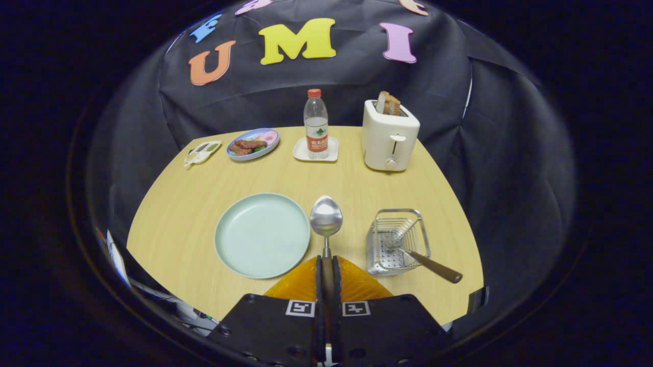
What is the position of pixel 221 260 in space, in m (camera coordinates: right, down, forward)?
(-0.208, 0.160, 0.226)

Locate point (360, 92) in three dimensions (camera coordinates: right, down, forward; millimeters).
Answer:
(137, -501, 634)

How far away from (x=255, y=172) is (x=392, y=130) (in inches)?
15.77

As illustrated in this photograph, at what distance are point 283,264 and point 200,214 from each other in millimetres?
292

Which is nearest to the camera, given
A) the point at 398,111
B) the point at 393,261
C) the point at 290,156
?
the point at 393,261

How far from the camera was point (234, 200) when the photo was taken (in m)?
0.379

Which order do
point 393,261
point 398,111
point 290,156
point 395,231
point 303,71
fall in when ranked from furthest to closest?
point 303,71 → point 290,156 → point 398,111 → point 395,231 → point 393,261

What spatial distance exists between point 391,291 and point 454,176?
838mm

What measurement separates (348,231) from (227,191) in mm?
350

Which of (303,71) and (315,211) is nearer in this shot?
(315,211)

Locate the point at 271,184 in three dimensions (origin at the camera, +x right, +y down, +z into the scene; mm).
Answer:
(-161, -6, 421)

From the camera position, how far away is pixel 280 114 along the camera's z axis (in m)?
0.719

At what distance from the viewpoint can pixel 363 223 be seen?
0.330 metres

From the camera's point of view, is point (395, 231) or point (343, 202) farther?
point (343, 202)

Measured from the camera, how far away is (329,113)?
720 millimetres

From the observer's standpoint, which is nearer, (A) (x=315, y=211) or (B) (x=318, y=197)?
(A) (x=315, y=211)

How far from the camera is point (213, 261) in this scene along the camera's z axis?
0.797ft

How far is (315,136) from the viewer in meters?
0.417

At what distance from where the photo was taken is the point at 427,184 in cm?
40.1

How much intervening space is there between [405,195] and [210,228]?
0.491m

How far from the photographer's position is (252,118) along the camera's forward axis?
0.719m

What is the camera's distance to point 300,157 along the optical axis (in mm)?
492

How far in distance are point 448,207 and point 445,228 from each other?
0.075 m
